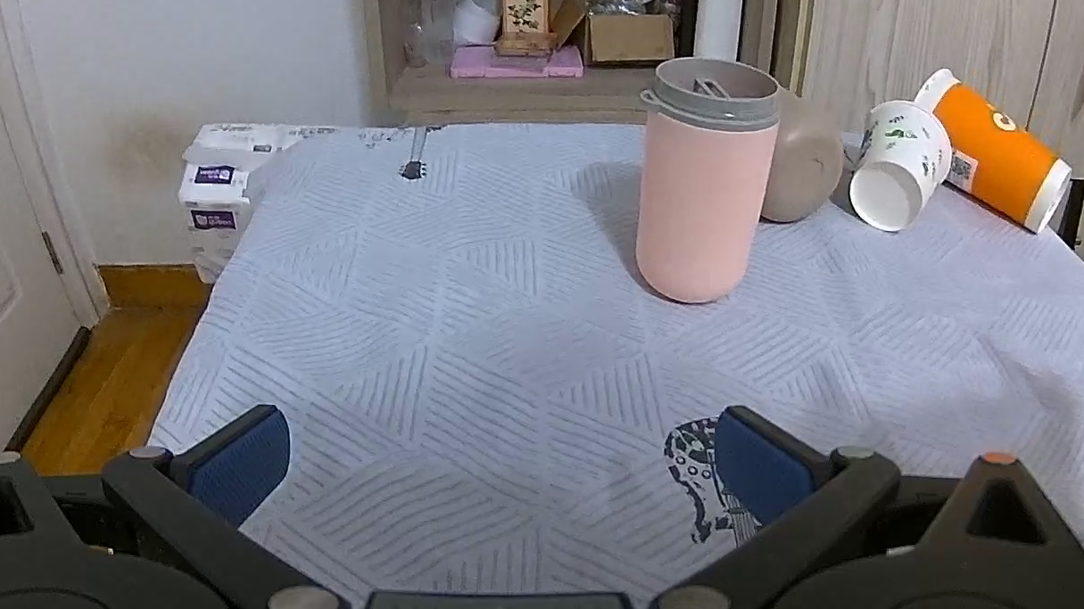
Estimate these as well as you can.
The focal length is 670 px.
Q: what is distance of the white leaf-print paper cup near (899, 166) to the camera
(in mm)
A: 358 mm
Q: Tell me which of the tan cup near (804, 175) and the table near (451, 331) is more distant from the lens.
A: the tan cup
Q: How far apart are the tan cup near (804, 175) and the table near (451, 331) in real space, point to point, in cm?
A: 22.9 cm
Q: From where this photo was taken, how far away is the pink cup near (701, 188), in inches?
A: 11.3 in
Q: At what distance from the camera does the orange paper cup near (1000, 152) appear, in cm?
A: 38.2 cm
